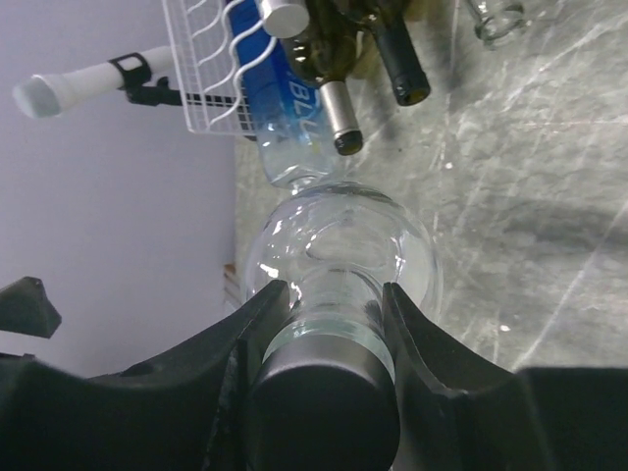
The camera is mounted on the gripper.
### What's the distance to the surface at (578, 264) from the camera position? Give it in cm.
27.1

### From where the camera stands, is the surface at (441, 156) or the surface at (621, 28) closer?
surface at (621, 28)

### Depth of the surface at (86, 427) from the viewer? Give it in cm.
4.4

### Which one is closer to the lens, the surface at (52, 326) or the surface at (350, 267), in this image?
surface at (350, 267)

